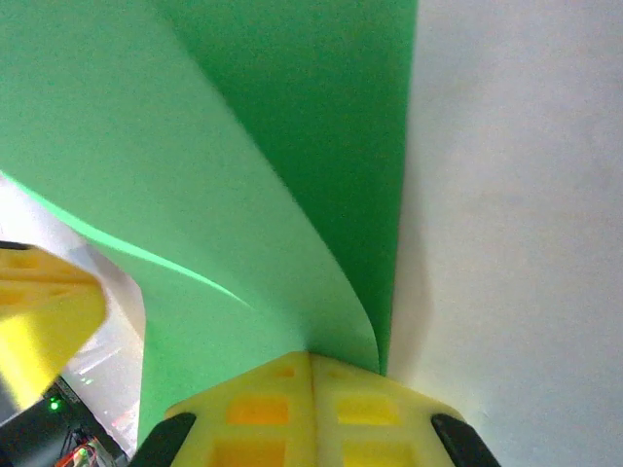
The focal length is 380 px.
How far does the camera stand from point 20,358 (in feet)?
0.386

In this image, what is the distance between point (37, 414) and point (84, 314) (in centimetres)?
34.7

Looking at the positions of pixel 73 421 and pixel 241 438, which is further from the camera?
pixel 73 421

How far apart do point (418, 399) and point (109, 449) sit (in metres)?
0.401

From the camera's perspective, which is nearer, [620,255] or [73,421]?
[620,255]

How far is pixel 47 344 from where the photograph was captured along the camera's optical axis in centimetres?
12.5

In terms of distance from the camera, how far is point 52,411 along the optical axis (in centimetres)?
38.6

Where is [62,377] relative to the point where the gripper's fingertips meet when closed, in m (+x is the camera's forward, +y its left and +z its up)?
(0.293, 0.253, -0.114)

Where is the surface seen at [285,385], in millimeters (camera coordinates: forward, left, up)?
(73, 5, -29)

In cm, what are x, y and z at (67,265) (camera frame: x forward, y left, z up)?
(14.9, 9.5, -1.2)

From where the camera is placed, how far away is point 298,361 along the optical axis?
0.275 feet

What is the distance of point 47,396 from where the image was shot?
0.396 meters

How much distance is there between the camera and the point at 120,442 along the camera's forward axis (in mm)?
334

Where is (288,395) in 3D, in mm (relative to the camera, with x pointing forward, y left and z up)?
(70, 4, -30)

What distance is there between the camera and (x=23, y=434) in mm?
370

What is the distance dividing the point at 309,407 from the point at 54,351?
0.106 meters

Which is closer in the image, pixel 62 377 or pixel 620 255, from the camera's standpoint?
pixel 620 255

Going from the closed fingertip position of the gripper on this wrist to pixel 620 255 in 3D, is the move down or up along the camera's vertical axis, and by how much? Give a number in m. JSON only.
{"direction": "up", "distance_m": 0.031}

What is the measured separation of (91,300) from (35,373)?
2.8 centimetres

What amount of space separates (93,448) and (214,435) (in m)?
0.437

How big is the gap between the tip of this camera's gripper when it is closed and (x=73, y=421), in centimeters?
41.5

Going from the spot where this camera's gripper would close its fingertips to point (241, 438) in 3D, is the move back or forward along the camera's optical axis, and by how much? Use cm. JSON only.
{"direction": "back", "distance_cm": 3.6}

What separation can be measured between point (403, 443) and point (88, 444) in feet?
1.503

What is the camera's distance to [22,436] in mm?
368

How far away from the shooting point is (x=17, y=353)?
0.117m
